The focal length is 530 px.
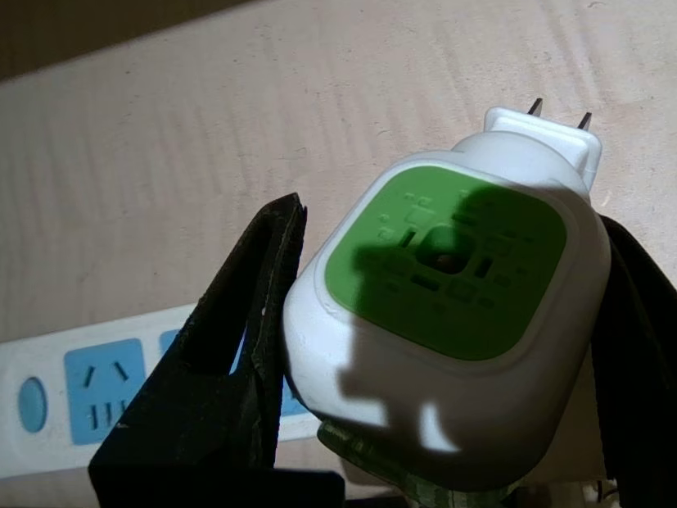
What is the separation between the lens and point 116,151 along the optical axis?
0.807 feet

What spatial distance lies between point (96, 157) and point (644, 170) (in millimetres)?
229

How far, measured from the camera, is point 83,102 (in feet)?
0.843

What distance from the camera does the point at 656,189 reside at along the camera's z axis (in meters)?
0.167

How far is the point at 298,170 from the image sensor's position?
0.216 m

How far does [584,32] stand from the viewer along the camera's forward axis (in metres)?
0.179

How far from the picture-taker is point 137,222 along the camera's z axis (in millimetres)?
237

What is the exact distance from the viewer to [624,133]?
17.1 centimetres

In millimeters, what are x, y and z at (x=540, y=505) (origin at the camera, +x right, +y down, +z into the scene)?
(68, 85, 171)

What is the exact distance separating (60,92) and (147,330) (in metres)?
0.140

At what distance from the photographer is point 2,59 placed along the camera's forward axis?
281mm

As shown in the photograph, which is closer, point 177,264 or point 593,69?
point 593,69

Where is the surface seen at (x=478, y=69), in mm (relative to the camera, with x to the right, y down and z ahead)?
(54, -71, 195)

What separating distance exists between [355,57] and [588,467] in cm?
17.5

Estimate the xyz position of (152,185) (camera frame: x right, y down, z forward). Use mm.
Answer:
(-80, -30, 237)

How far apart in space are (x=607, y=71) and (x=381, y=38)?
0.289 ft

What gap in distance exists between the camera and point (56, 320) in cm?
24.8

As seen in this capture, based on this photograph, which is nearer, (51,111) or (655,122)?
(655,122)

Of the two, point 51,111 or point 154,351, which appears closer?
point 154,351

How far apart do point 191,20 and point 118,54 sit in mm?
40
